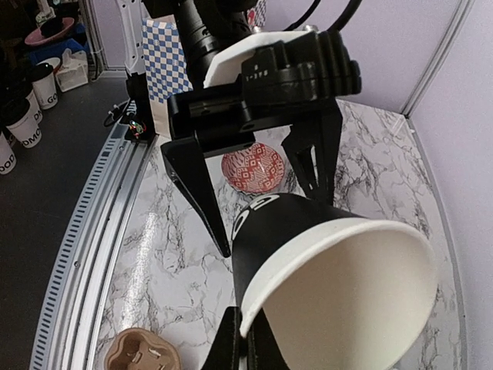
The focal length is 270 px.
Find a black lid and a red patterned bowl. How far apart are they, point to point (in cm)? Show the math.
Black lid: pixel (40, 71), depth ~ 54.1 cm
Red patterned bowl: pixel (252, 169), depth ~ 53.2 cm
Offset in the image plane ~ 63.8 cm
Depth offset = 54.1 - 53.2 = 0.9 cm
Total distance = sqrt(offset in the image plane**2 + depth offset**2) = sqrt(63.8**2 + 0.9**2) = 63.8 cm
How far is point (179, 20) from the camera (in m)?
0.185
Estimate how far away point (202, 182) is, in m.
0.149
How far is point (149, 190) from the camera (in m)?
0.505
